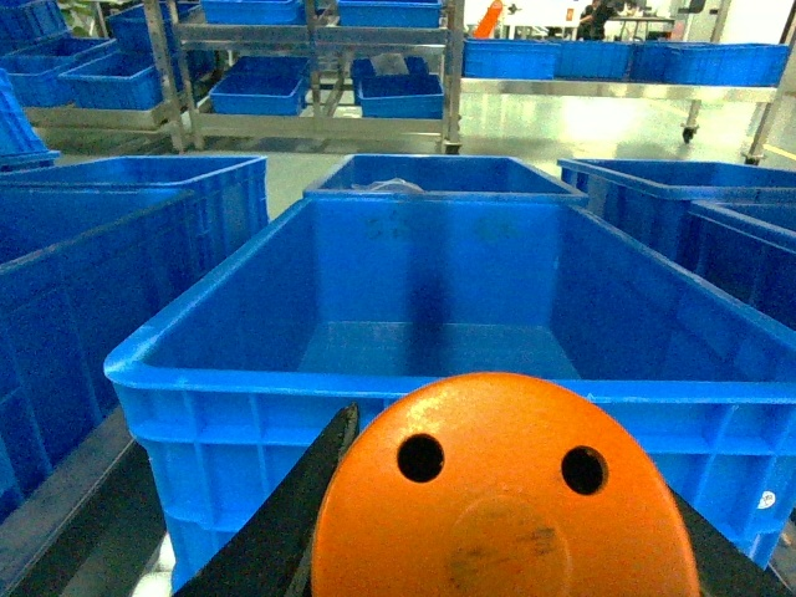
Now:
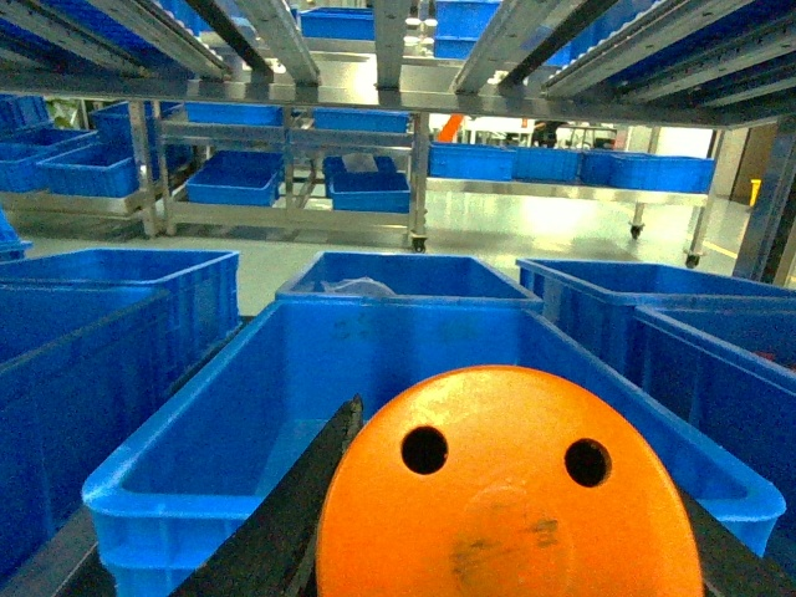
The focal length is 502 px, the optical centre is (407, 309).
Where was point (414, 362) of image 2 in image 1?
[450, 261]
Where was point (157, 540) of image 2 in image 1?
[183, 412]
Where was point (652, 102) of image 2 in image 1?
out of view
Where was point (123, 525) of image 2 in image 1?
[147, 398]
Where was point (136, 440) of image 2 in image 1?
[158, 321]
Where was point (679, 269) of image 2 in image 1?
[740, 166]
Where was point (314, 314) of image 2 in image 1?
[343, 212]
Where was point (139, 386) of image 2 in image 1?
[172, 287]
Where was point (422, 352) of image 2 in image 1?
[457, 252]
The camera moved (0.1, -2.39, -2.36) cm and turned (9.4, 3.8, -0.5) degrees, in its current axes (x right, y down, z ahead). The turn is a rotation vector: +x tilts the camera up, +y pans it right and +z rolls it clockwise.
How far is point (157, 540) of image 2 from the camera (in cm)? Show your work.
In image 1: (183, 412)
Lens distortion: small
Corrected for the turn = (183, 412) rotated by (-9.4, -3.8, 0.5) degrees = (128, 505)
Disparity in y = 505 - 540 = -35 px
Pixels from centre = 505 - 309 = 196 px
Depth = (focal length × move down - pixels from centre × move ahead) / disparity = (502 × (-2.39) - 196 × (-2.36)) / (-35) = (-1199.78 - (-462.56)) / (-35) = -737.22 / (-35) = 21.1 cm
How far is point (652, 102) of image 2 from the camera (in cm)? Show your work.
In image 1: out of view, so can't triangulate
Estimated depth ≈ 98.5 cm
